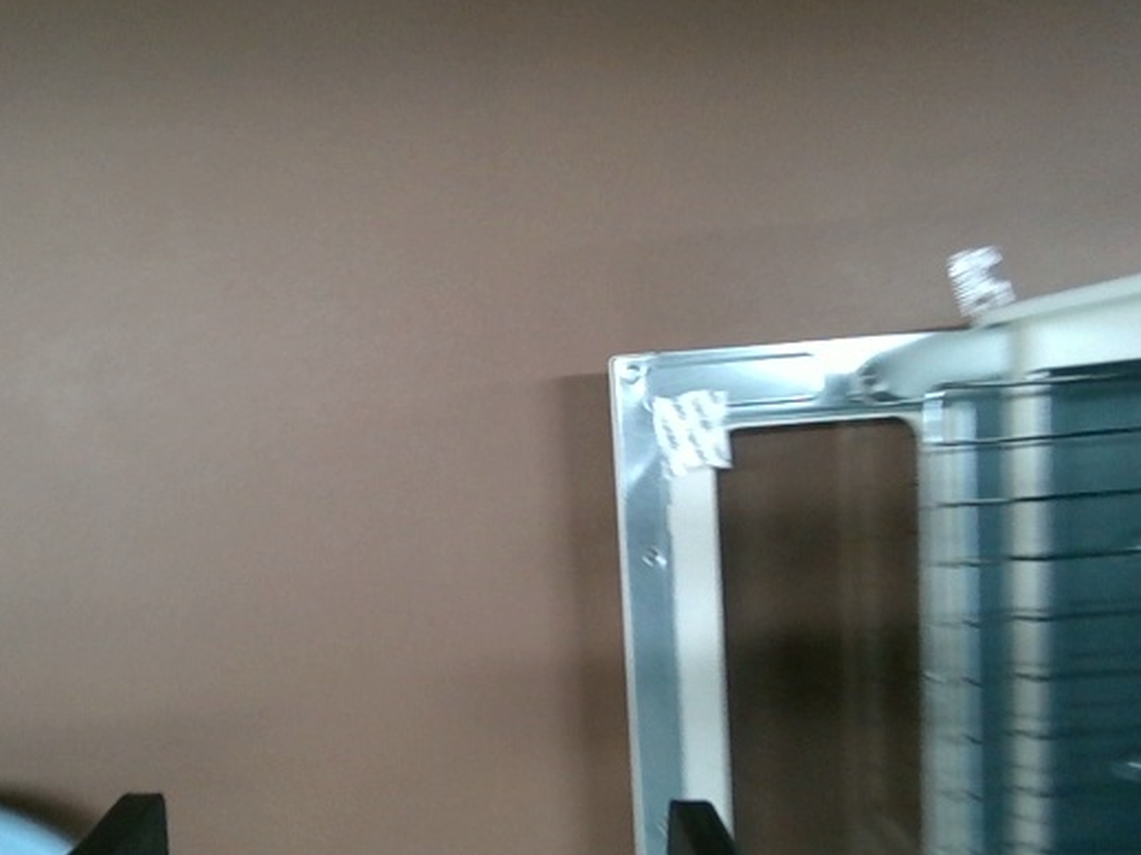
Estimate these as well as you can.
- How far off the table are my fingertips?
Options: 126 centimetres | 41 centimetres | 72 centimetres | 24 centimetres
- 24 centimetres
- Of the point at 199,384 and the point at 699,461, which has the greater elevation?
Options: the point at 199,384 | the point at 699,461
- the point at 699,461
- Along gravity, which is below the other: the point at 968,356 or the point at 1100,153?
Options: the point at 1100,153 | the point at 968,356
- the point at 1100,153
